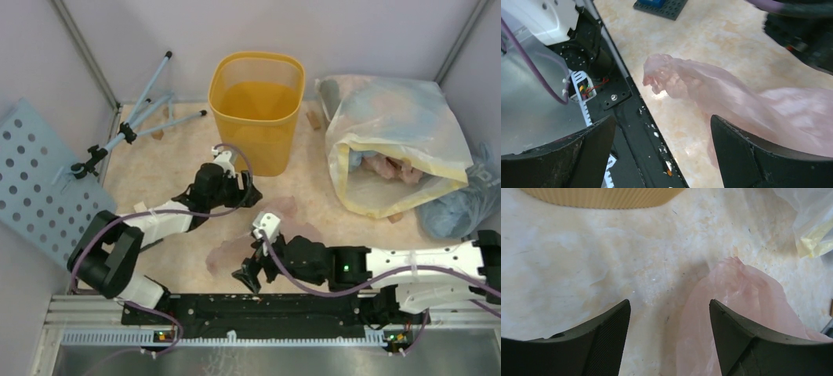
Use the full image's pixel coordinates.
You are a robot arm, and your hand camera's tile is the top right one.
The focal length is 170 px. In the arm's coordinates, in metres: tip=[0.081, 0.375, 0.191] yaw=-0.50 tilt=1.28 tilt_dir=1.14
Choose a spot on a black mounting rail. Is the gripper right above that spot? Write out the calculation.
Black mounting rail: at (619, 98)
Spot straight below the gripper: (685, 143)
Error right in the picture ≈ -0.137 m
Error up in the picture ≈ 0.094 m
Picture right, in the arm's axes = (cos(yaw), sin(yaw)) = (cos(-0.50), sin(-0.50)) = (0.878, -0.479)
Picture up, in the arm's axes = (-sin(yaw), cos(yaw)) = (0.479, 0.878)
Move = error right · picture right + error up · picture up = -0.137 · (0.878, -0.479) + 0.094 · (0.479, 0.878) = (-0.075, 0.148) m
New position = tip + move = (0.081, 0.375) + (-0.075, 0.148) = (0.006, 0.523) m
Length of the move = √((-0.075)² + 0.148²) = 0.166 m
Lined up (within 0.02 m)? 0.166 ≥ 0.02, so no
